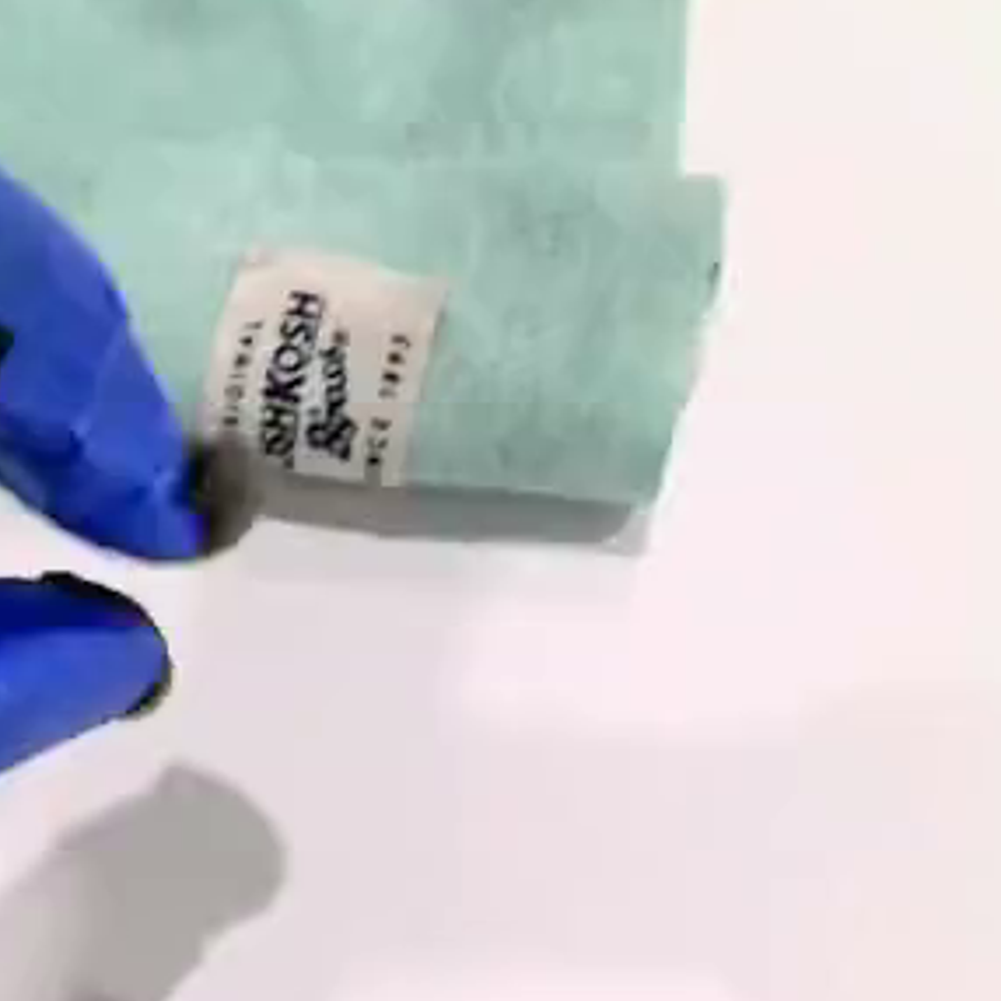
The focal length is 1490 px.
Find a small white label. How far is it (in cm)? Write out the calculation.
Pixel: (327, 337)
Endpoints: (219, 343), (420, 389)
Size in pixels = sqrt((420 - 219)^2 + (389 - 343)^2) = 206 px
Actual size ≈ 1.9 cm
Depth = focal length * actual size / size in pixels = 1490 * 1.9 / 206 = 13.7 cm
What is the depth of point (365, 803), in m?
0.134
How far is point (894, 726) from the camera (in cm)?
12.8
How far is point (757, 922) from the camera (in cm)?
12.3
